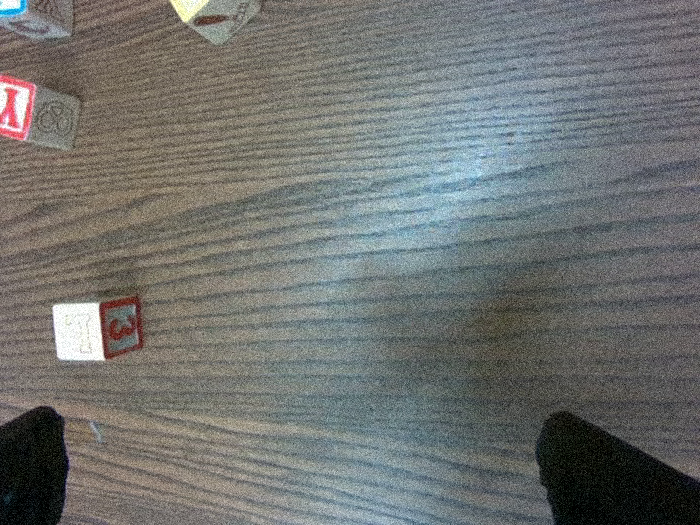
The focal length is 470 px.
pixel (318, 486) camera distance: 23 centimetres
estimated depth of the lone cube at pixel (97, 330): 23 centimetres
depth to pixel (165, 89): 24 centimetres
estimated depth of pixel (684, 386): 19 centimetres
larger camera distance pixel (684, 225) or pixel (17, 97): pixel (17, 97)
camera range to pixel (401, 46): 21 centimetres
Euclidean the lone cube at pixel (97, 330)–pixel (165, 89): 13 centimetres
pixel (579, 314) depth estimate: 20 centimetres
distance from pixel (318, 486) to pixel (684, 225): 20 centimetres
